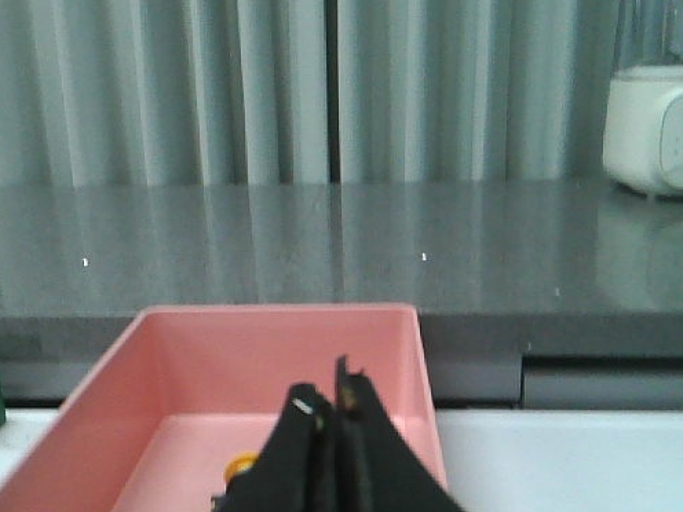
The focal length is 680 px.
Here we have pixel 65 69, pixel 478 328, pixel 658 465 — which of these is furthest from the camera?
pixel 65 69

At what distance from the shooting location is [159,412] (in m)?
0.595

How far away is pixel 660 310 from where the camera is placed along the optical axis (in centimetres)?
58.5

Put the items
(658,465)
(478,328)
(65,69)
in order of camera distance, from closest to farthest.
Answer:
1. (658,465)
2. (478,328)
3. (65,69)

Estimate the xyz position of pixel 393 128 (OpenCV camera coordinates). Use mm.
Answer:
(90, -223, 1185)

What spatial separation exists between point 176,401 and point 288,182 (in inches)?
26.66

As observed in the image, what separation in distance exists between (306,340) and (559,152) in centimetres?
73.8

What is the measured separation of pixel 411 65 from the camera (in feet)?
3.687

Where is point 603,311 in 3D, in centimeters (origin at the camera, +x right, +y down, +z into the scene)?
(22.3, 4.7, 58.9)

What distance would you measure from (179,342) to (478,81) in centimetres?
74.7

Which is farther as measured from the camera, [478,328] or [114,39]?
[114,39]

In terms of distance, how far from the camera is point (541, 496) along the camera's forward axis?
19.64 inches

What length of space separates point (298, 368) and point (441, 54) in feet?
2.399

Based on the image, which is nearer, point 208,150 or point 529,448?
point 529,448

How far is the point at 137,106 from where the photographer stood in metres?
1.181

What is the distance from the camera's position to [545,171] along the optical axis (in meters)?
1.182

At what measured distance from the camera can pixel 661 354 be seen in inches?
23.30

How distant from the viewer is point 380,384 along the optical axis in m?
0.597

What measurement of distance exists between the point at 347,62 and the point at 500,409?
0.700 metres

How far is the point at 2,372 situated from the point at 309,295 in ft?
0.966

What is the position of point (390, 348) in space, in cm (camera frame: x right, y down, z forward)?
(4.2, 8.0, 58.7)

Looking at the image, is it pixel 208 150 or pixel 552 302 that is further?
pixel 208 150

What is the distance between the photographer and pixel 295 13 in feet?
3.671
